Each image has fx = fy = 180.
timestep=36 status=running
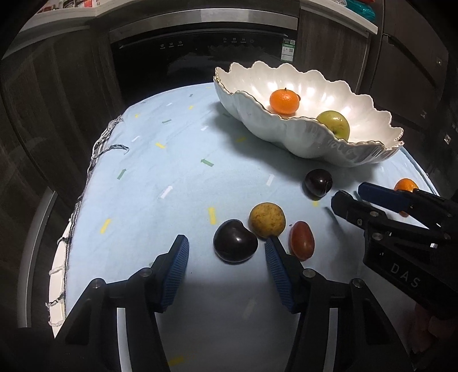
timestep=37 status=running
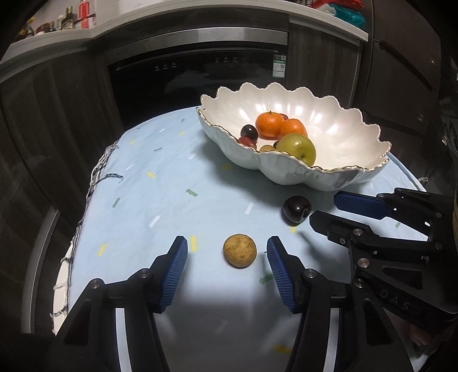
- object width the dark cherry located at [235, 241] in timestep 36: 29 mm
